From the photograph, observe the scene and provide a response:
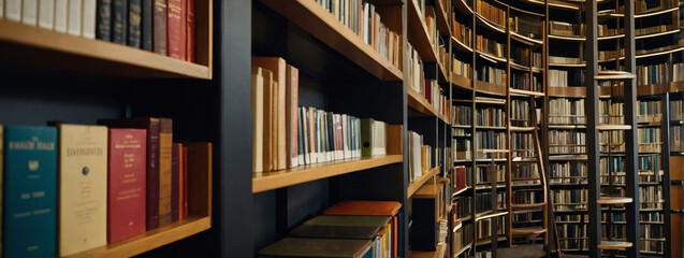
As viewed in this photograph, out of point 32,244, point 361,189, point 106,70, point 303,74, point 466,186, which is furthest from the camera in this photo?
point 466,186

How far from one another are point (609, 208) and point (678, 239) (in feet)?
2.42

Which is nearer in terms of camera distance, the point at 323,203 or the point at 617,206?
the point at 323,203

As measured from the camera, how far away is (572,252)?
19.8 feet

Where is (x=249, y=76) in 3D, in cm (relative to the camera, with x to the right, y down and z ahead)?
(-16, -9, 85)

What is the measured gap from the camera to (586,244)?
6082 mm

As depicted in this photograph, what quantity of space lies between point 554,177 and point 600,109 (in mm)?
1289

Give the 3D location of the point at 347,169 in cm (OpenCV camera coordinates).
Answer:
(1, 11, 129)

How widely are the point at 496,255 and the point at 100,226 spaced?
477 centimetres

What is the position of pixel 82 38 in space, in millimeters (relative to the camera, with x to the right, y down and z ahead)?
(-296, -103, 553)

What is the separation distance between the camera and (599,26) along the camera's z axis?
6297 mm

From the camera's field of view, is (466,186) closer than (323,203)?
No

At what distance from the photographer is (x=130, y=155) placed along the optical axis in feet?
2.21

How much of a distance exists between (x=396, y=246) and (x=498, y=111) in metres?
4.36

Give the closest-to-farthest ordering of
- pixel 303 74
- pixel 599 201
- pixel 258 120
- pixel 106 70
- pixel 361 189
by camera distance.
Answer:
pixel 106 70 < pixel 258 120 < pixel 303 74 < pixel 361 189 < pixel 599 201

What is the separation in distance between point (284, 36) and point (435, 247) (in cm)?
227

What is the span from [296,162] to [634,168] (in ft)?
10.4

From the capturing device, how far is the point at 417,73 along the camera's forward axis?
2631mm

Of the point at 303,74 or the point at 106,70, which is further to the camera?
the point at 303,74

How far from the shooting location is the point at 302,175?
1007mm

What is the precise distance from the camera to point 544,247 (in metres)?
5.14

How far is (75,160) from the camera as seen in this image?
1.94ft

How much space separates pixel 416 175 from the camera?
8.52 feet
